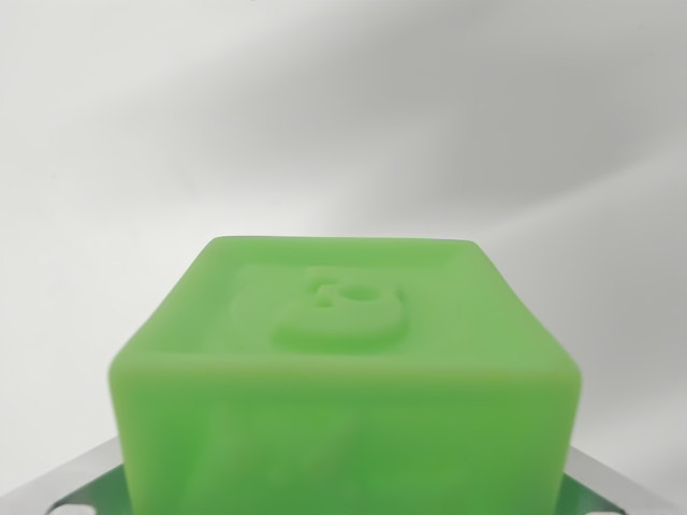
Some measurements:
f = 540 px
Depth estimate for the spot at column 406, row 100, please.
Options: 323 millimeters | 215 millimeters
Answer: 215 millimeters
the camera and the spot at column 113, row 27 less than 100 millimeters apart?
Options: Yes | No
Answer: No
Is the spot at column 301, row 422 nearer the camera than the spot at column 599, row 328, or is it the reverse?
Options: the spot at column 301, row 422 | the spot at column 599, row 328
Answer: the spot at column 301, row 422
What's the range from the camera to the spot at column 576, row 290?
Options: 36 millimeters | 67 millimeters | 237 millimeters | 127 millimeters
Answer: 237 millimeters
Looking at this photo, what's the depth of the spot at column 439, row 94?
Options: 79 millimeters | 215 millimeters | 131 millimeters
Answer: 215 millimeters
I need to know: is the spot at column 594, row 109 over 100 millimeters from the camera?
Options: Yes | No
Answer: Yes
Measure the straight-line distance from the spot at column 599, row 328 to the spot at column 439, row 94.
Options: 251 millimeters | 125 millimeters
Answer: 125 millimeters
